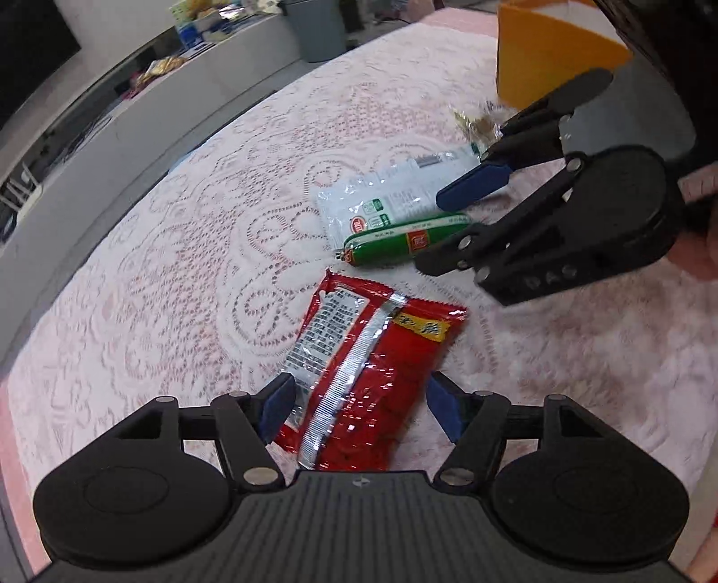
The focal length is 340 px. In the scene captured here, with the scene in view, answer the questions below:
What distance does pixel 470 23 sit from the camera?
16.66 inches

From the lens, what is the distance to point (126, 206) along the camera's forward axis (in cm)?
109.8

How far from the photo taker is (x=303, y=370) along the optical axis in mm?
170

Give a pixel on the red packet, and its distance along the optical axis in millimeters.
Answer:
(359,372), 162 millimeters

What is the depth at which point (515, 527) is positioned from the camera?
4.5cm

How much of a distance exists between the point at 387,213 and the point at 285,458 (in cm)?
17.0

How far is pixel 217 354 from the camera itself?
218mm

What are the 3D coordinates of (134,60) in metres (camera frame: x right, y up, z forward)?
(-1.099, 1.160, 1.010)

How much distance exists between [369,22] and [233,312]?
2.115m

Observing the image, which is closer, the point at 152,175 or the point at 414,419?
the point at 414,419

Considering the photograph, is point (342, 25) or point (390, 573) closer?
point (390, 573)

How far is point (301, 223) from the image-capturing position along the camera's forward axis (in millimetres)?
256

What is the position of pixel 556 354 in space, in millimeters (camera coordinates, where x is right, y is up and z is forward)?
(114, -31, 172)

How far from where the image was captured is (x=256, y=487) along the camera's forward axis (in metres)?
0.057

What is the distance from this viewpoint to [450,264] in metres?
0.161

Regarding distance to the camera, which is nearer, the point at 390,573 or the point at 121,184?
the point at 390,573

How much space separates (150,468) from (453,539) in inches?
2.45

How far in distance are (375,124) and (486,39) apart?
0.303 metres
